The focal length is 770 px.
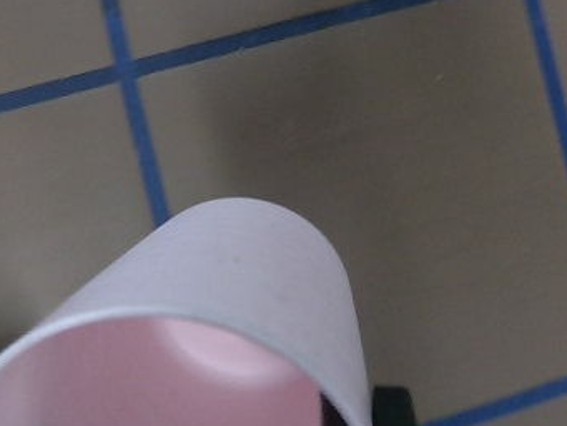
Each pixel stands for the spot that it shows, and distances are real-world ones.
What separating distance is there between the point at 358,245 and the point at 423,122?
81 millimetres

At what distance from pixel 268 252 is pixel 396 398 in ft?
0.13

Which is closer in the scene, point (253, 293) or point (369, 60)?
point (253, 293)

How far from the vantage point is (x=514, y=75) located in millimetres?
446

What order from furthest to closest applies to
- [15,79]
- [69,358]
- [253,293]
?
[15,79] → [69,358] → [253,293]

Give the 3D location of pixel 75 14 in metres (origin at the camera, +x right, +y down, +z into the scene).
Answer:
(-0.116, -0.111, 0.429)

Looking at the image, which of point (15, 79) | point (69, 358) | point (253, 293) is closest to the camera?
point (253, 293)

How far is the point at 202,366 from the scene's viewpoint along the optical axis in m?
0.21

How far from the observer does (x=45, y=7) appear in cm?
42.8

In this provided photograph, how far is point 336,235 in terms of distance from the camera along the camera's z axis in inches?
17.39

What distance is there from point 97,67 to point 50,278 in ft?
0.39

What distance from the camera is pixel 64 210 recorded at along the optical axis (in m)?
0.43

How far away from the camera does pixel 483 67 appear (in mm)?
445

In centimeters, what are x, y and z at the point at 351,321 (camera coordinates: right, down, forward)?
(1.6, 2.5, 17.9)

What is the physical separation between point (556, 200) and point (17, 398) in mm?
365

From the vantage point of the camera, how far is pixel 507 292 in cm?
44.9

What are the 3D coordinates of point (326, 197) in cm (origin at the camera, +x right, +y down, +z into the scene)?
(2.5, -0.9, 44.1)

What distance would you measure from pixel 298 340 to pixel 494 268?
0.34 metres

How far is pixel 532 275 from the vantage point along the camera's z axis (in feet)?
1.48

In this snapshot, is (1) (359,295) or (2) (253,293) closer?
(2) (253,293)

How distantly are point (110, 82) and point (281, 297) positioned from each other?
31.5 cm

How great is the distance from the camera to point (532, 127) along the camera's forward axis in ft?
1.47

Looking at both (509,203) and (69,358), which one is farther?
(509,203)
